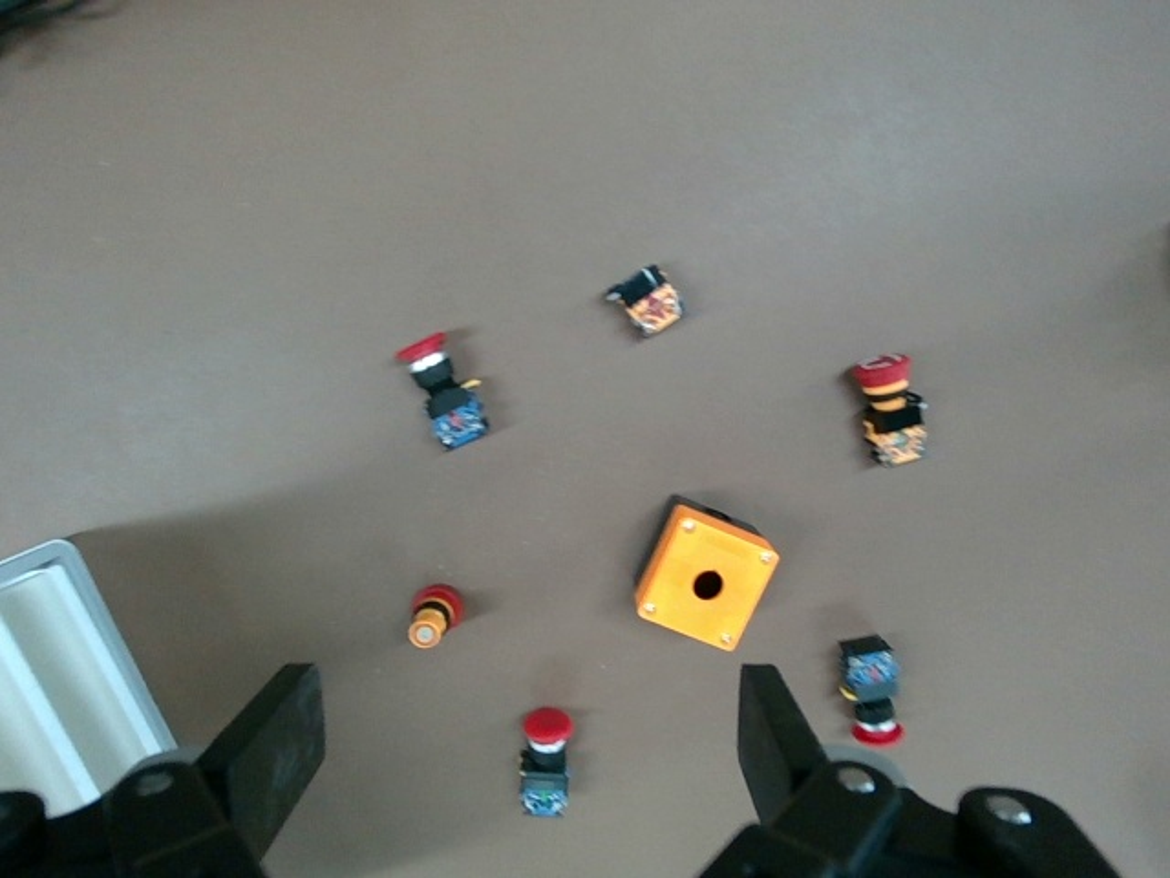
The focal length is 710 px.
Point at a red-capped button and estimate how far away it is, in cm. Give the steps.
Pixel: (545, 727)
Edges: (523, 725), (573, 725)
Span in pixels = 573 - 523 = 50 px
Actual span ≈ 3.8 cm
Depth = focal length · actual span / span in pixels = 710 · 3.8 / 50 = 54.0 cm
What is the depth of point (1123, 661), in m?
0.56
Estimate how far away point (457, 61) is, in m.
0.47
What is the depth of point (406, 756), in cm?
57.6
